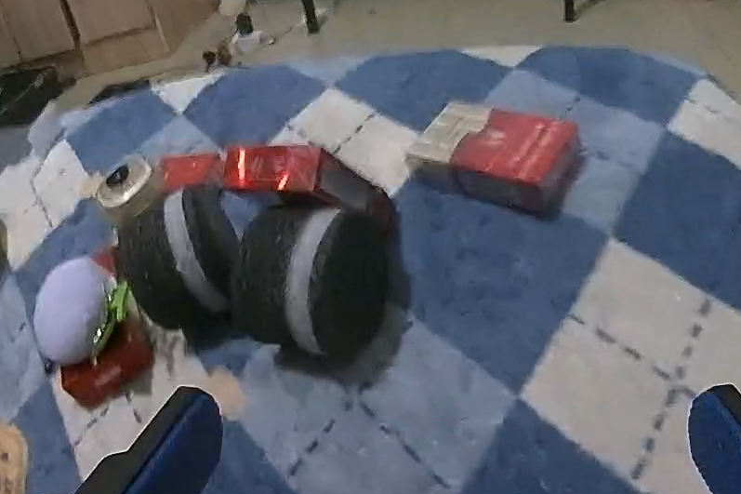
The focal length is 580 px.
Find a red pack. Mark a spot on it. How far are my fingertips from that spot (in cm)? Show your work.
Where the fingertips would meet: pixel (459, 379), depth ≈ 12.9 cm
Red pack: pixel (510, 158), depth ≈ 36.9 cm
Forward = object depth − fingertip depth = 36.9 − 12.9 = 24.0 cm
Right of the fingertips ≈ 3.5 cm
Down from the fingertips ≈ -7.7 cm
Distance = √(forward² + right² + down²) = √(24.0² + 3.5² + (-7.7)²) = 25.4 cm
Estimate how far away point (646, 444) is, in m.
0.254
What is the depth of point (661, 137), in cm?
40.6
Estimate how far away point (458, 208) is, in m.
0.382
